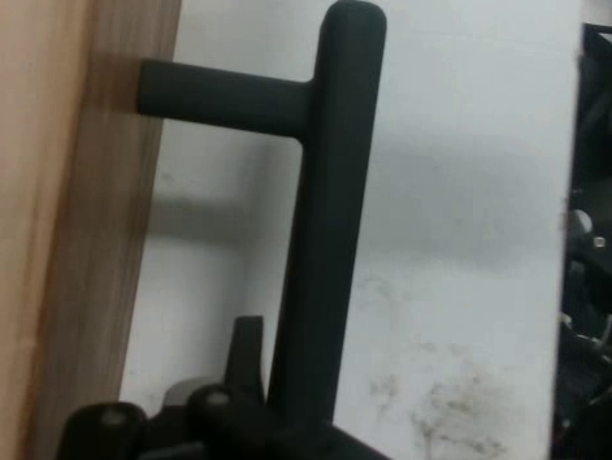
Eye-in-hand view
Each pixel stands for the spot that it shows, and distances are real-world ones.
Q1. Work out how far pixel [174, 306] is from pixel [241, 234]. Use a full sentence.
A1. In the real scene, pixel [174, 306] and pixel [241, 234] are separated by 31 millimeters, point to point.

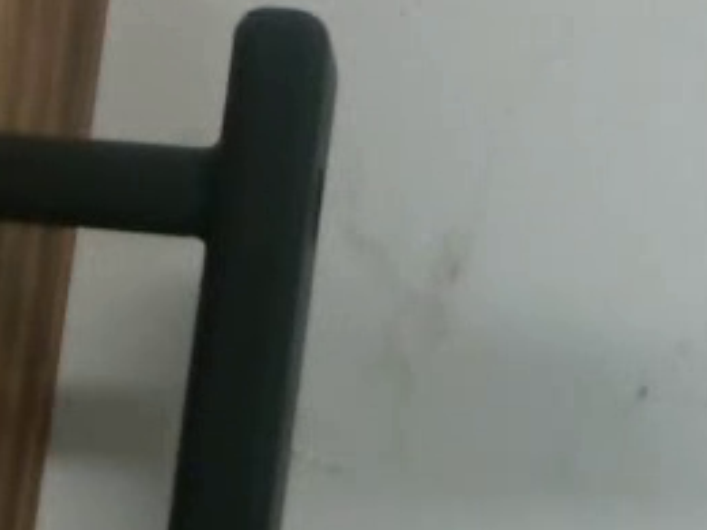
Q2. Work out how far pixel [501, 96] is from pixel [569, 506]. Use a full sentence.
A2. In the real scene, pixel [501, 96] and pixel [569, 506] are separated by 79 millimeters, point to point.

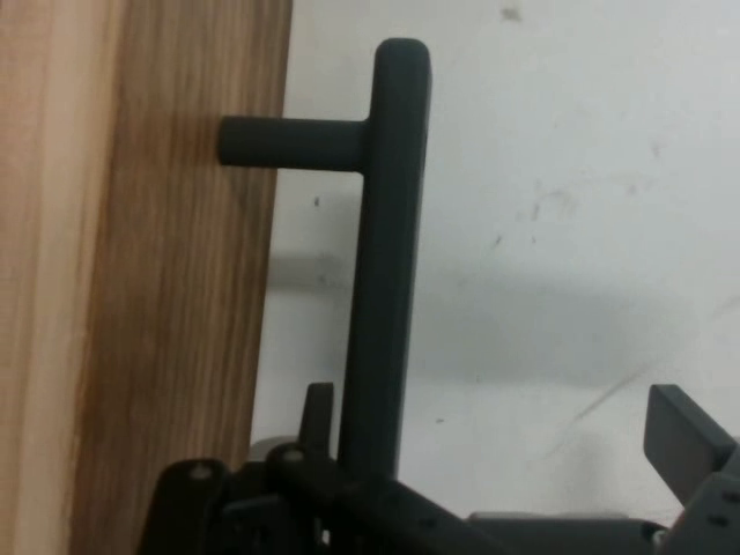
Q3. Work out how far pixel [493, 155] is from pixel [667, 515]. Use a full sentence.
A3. In the real scene, pixel [493, 155] and pixel [667, 515] are separated by 134 millimeters, point to point.

